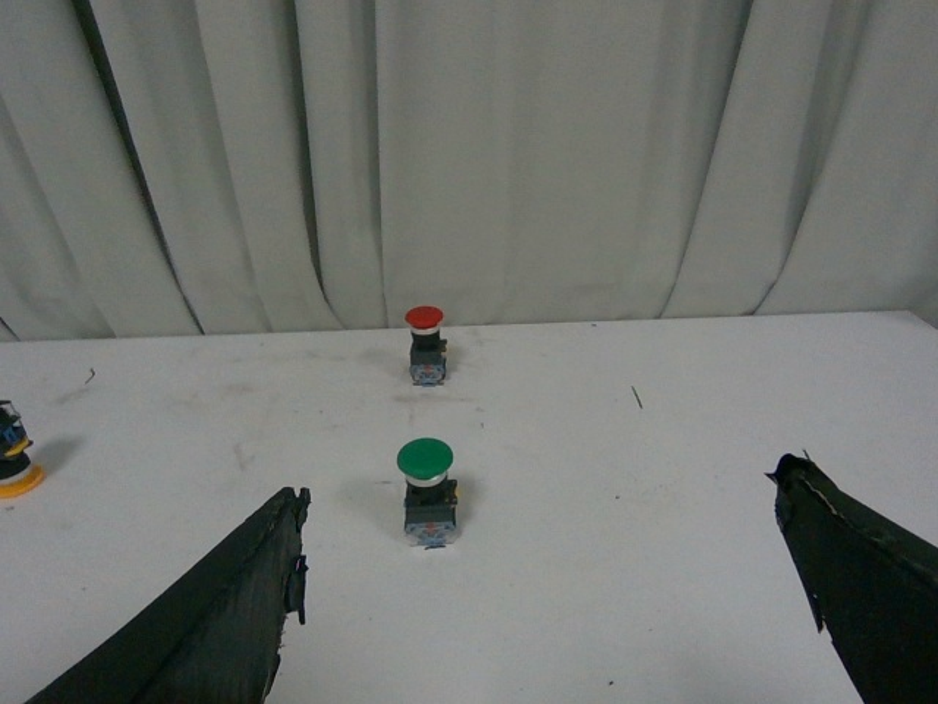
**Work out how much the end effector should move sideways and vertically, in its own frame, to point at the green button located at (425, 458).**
3.9 centimeters left; 18.8 centimeters down

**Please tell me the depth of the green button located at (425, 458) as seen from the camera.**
39.8 centimeters

